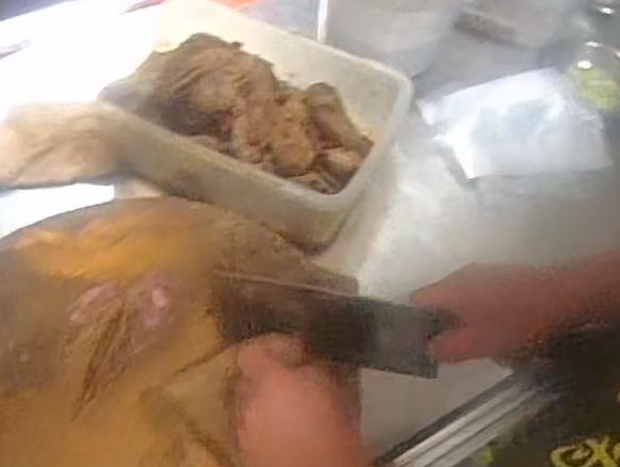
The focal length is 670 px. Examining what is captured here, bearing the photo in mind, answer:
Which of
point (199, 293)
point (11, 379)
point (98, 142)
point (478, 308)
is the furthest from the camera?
point (98, 142)

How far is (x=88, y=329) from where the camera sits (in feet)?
1.978

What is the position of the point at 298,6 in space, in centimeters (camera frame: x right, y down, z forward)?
(-1.6, -33.3, 96.9)

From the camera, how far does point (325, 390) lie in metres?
0.520

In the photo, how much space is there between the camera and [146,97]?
2.451 ft

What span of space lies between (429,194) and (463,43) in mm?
270

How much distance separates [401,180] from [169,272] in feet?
1.097

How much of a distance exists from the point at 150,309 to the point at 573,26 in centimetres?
79.0

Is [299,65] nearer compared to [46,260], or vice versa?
[46,260]

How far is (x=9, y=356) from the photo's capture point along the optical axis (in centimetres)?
58.4

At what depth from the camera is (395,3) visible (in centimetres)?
84.8

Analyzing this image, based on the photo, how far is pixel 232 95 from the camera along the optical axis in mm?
792

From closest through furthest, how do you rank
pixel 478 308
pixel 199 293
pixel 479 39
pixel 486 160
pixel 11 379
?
pixel 478 308
pixel 11 379
pixel 199 293
pixel 486 160
pixel 479 39

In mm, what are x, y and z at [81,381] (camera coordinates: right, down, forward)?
(-201, 129, 582)

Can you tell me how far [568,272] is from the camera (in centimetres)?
50.3

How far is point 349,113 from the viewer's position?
858 mm

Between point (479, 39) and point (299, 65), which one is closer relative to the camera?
point (299, 65)

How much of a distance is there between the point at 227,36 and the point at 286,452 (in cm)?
61.2

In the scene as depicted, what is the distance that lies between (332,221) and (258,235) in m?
0.094

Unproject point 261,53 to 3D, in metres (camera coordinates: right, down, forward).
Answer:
(-0.063, -0.235, 0.862)

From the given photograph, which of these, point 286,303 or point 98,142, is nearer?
point 286,303

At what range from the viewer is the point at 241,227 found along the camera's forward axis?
0.708m

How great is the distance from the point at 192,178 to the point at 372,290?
0.799 feet
